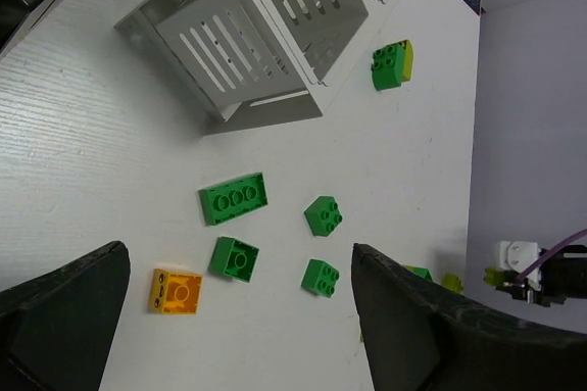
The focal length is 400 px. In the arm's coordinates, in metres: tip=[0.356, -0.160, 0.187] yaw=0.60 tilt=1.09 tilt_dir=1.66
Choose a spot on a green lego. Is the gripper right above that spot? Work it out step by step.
Green lego: at (227, 200)
Spot straight below the gripper: (74, 231)
Error right in the image ≈ 0.124 m
Error up in the image ≈ 0.023 m
Image right, in the arm's axes = (cos(yaw), sin(yaw)) = (cos(0.60), sin(0.60)) = (0.825, 0.565)
Image up, in the arm's axes = (-sin(yaw), cos(yaw)) = (-0.565, 0.825)
Move = error right × image right + error up × image up = 0.124 × (0.825, 0.565) + 0.023 × (-0.565, 0.825) = (0.089, 0.089) m
Goal = tip + move = (0.356, -0.160) + (0.089, 0.089) = (0.445, -0.071) m
Length of the move = √(0.089² + 0.089²) = 0.126 m
Lined up (within 0.02 m)? 0.126 ≥ 0.02, so no
